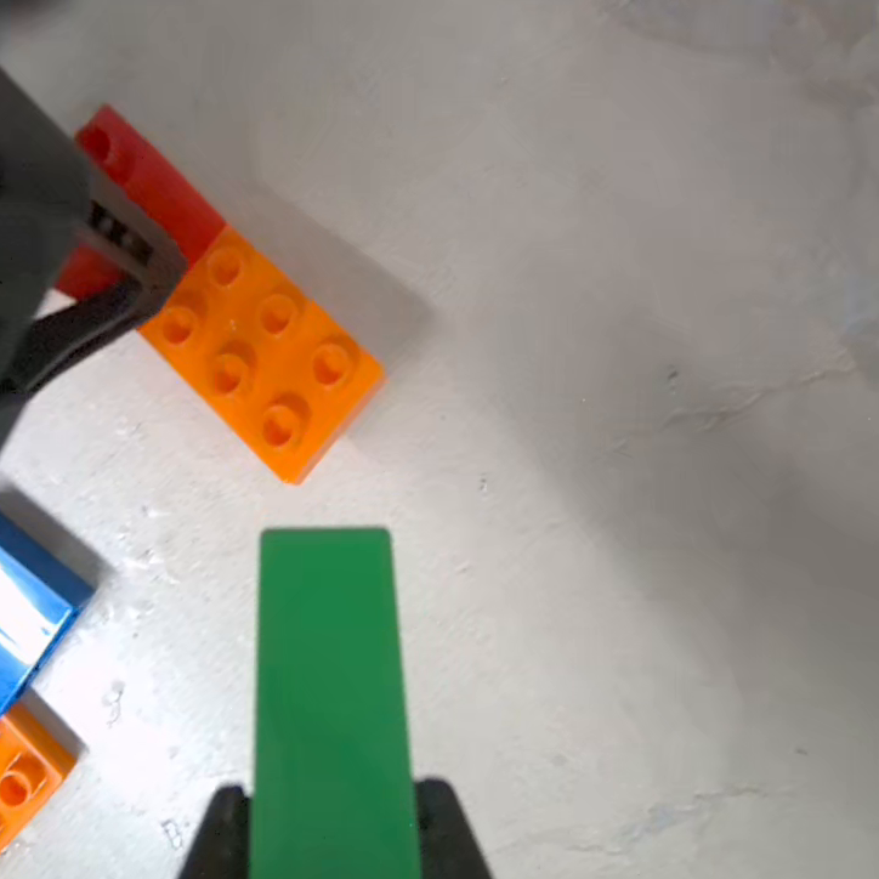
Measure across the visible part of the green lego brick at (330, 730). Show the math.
True size ≈ 1.6 cm
Endpoints: (256, 730), (407, 730)
Size in the image = 407 − 256 = 151 px
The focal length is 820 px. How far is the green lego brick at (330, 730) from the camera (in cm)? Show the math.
Distance = focal length × true size ÷ size in the image = 820 × 1.6 ÷ 151 = 8.7 cm
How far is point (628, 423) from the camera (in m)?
0.208
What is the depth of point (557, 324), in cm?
20.9
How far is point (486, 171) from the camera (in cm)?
20.9
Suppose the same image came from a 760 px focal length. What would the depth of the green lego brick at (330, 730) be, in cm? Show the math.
Distance = focal length × true size ÷ size in the image = 760 × 1.6 ÷ 151 = 8.1 cm
